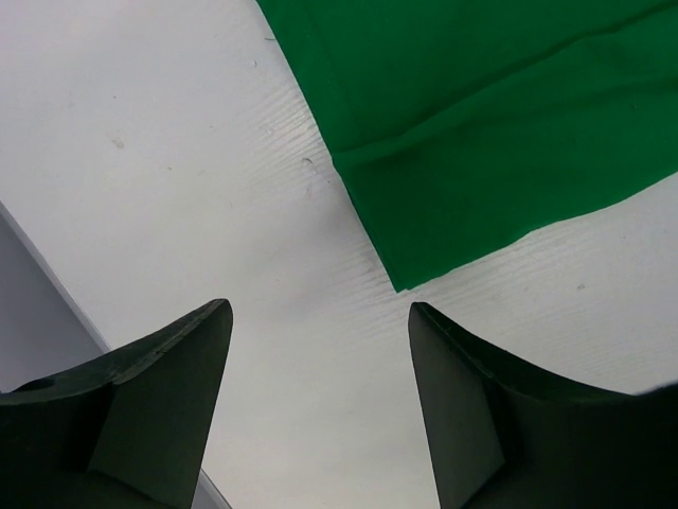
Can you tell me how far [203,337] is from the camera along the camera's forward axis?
0.401 feet

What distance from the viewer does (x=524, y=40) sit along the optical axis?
0.179 meters

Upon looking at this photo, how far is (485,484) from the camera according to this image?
7.6cm

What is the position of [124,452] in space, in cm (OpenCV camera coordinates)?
(-3.9, 3.6, 7.7)

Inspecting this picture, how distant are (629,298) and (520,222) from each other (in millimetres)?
76

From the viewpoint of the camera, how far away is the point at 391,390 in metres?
0.263

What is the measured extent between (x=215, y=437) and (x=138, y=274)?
0.135m

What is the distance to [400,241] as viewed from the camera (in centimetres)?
21.8

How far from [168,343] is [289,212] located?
14.1cm

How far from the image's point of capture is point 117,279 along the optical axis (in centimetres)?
27.1

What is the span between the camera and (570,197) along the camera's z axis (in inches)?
7.55

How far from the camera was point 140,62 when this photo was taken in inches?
8.55

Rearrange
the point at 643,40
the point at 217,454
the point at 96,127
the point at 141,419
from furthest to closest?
the point at 217,454 > the point at 96,127 > the point at 643,40 > the point at 141,419

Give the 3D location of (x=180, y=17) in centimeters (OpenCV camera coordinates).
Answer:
(-7.7, -12.2, 20.6)

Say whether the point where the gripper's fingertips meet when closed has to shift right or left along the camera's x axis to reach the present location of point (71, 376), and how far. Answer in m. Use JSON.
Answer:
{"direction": "left", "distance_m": 0.046}

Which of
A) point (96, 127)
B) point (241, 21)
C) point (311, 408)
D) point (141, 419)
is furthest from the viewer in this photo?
point (311, 408)

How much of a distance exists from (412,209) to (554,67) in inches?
3.42

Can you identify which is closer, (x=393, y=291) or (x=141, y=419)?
(x=141, y=419)

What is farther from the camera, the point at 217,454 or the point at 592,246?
the point at 217,454

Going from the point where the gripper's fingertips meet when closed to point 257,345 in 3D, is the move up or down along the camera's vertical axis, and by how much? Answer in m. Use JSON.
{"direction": "down", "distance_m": 0.038}

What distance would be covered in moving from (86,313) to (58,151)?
11.1 cm

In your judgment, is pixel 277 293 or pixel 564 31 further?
pixel 277 293

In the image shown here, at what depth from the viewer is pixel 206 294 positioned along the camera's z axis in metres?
0.262

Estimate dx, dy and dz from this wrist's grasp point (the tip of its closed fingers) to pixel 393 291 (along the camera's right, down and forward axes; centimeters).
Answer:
(3.9, 0.0, 8.9)

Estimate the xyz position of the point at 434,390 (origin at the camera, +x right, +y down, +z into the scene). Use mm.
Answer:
(27, 35, 113)

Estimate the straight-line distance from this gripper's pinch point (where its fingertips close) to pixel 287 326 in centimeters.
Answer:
11.5

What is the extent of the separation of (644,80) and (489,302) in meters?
0.123
